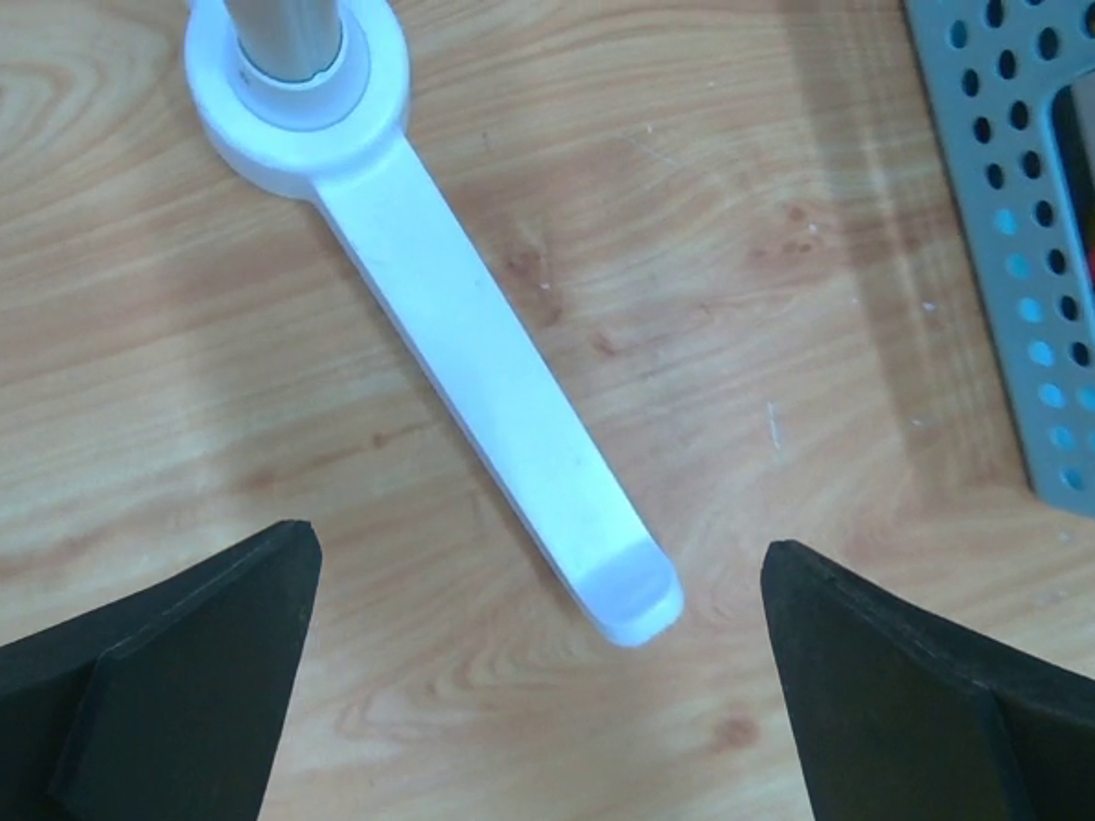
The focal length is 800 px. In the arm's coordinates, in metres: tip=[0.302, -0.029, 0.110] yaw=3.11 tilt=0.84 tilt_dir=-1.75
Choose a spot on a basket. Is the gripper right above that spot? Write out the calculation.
Basket: pixel (1046, 87)
Spot straight below the gripper: (483, 492)
Error right in the image ≈ 0.145 m
Error up in the image ≈ 0.117 m
Image right, in the arm's axes = (cos(yaw), sin(yaw)) = (cos(3.11), sin(3.11)) = (-1.000, 0.032)
Image up, in the arm's axes = (-sin(yaw), cos(yaw)) = (-0.032, -1.000)
Move = error right · image right + error up · image up = 0.145 · (-1.000, 0.032) + 0.117 · (-0.032, -1.000) = (-0.149, -0.112) m
New position = tip + move = (0.302, -0.029) + (-0.149, -0.112) = (0.153, -0.141) m
Length of the move = √((-0.149)² + (-0.112)²) = 0.186 m
Lined up (within 0.02 m)? 0.186 ≥ 0.02, so no
